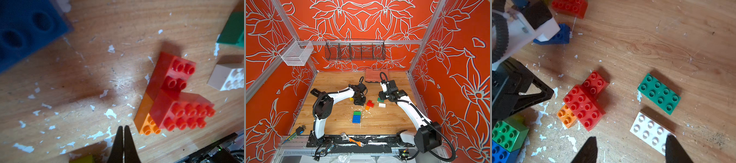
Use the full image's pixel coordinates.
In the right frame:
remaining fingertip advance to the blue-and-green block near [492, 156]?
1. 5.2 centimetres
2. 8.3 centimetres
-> 2
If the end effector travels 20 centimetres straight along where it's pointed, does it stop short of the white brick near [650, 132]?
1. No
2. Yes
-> 1
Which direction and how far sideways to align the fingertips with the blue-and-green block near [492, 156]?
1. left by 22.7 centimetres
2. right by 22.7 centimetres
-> 1
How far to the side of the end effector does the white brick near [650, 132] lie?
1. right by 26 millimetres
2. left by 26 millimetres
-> 1
